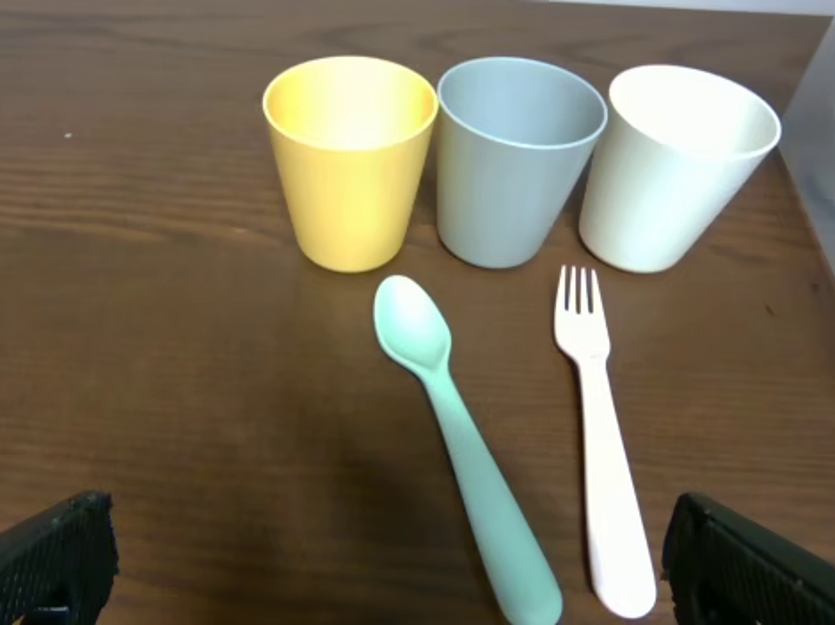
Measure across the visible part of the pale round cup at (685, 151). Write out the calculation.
Real span ≈ 9.9 cm
Endpoints: (657, 270), (704, 71)
Span in the image = √((704 - 657)² + (270 - 71)²) = 204 px
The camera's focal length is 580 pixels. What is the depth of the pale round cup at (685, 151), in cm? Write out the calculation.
Depth = focal length · real span / span in the image = 580 · 9.9 / 204 = 28.1 cm
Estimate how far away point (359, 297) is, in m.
0.288
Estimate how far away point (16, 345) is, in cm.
25.8
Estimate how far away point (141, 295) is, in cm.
28.1
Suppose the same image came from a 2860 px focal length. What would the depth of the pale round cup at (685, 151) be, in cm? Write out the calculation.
Depth = focal length · real span / span in the image = 2860 · 9.9 / 204 = 138.8 cm
